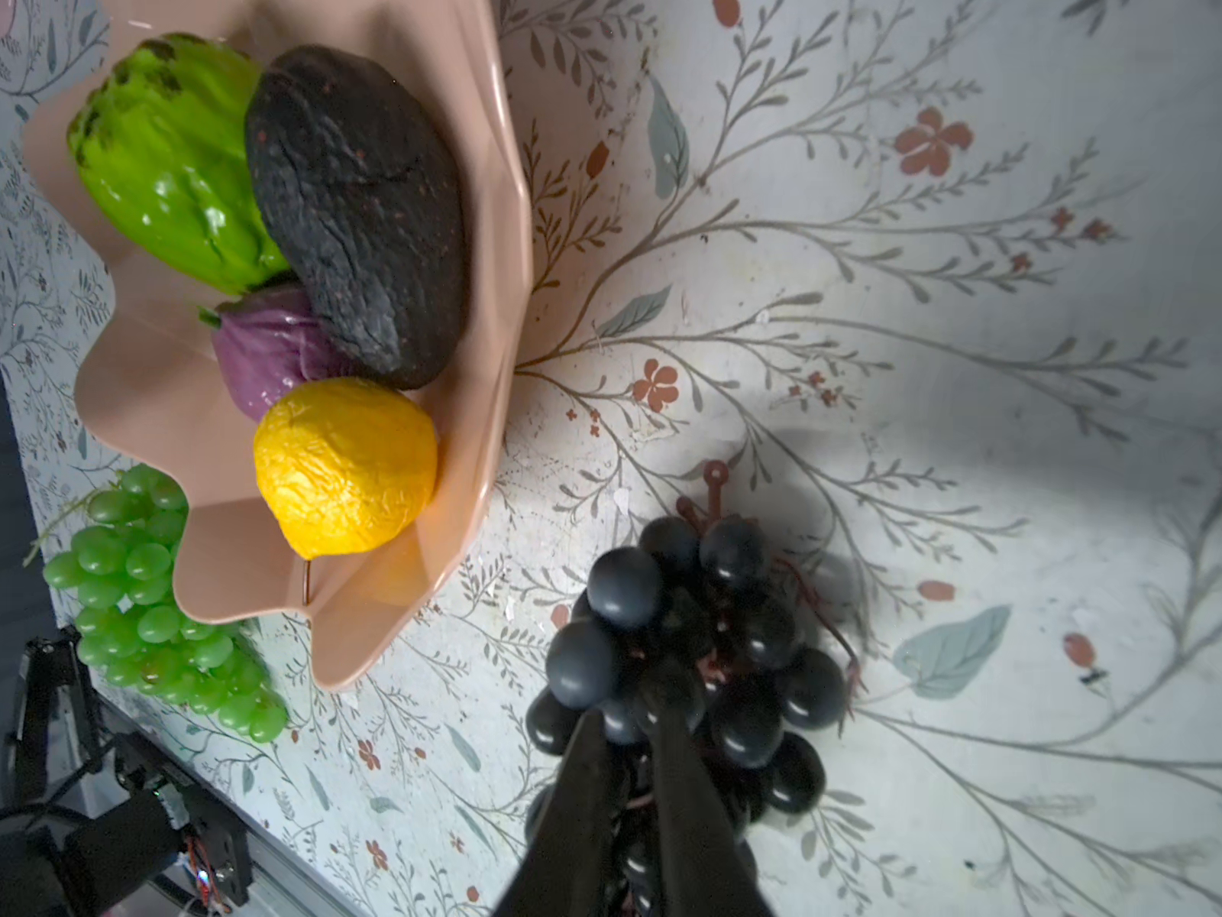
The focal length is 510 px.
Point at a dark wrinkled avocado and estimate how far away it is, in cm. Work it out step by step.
Pixel: (357, 183)
Opposite edges: (286, 257), (454, 162)
Size in the image = sqrt((454 - 286)**2 + (257 - 162)**2) = 193 px
Actual size ~ 5.5 cm
Depth = focal length * actual size / size in the image = 510 * 5.5 / 193 = 14.5 cm
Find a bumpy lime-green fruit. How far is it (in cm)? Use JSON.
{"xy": [158, 147], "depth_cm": 15.0}
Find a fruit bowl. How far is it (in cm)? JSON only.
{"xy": [153, 403], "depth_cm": 22.1}
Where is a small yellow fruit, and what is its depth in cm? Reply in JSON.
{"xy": [347, 441], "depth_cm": 14.9}
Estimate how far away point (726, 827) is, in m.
0.067
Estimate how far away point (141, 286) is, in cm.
21.5
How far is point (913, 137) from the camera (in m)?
0.122
